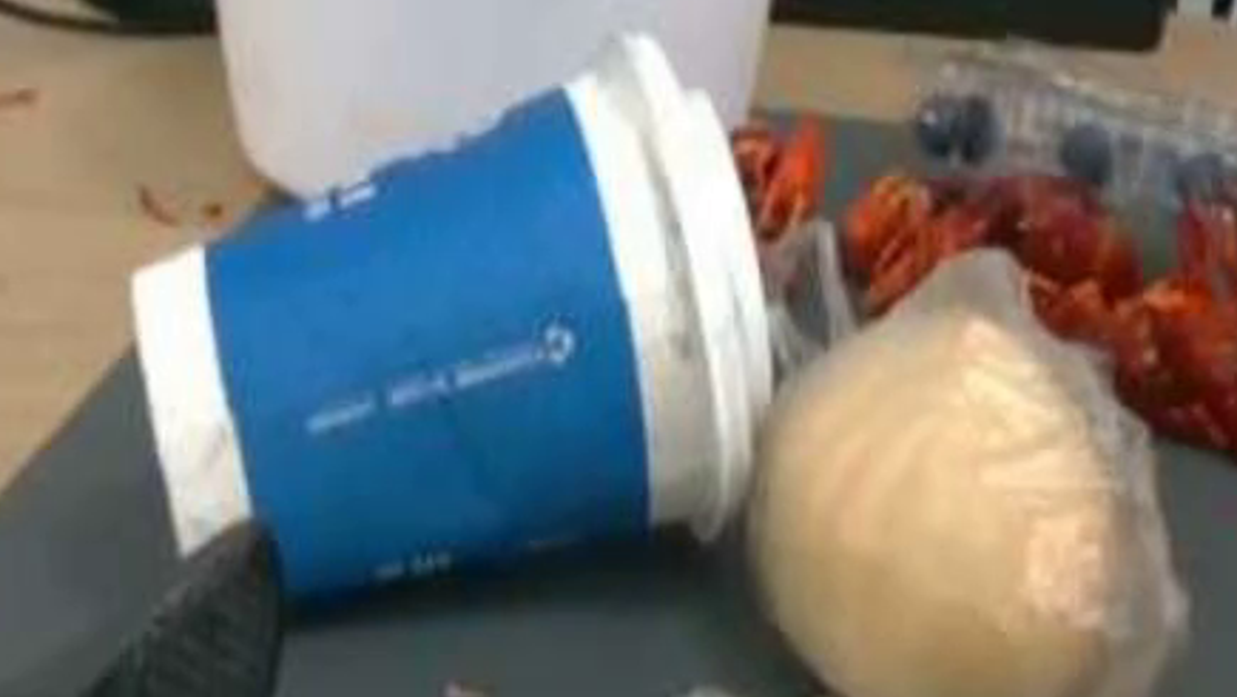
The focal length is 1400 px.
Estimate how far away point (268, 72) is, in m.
0.452
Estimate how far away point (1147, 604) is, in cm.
26.7
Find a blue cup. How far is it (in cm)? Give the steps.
Location: (453, 322)
Opposite edges: (148, 412), (759, 265)
Size in pixels = √((759 − 148)² + (412 − 265)²) = 628 px
Physical size ≈ 12.5 cm
Distance from the camera = focal length × physical size / size in pixels = 1400 × 12.5 / 628 = 27.9 cm
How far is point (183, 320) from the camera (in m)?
0.281
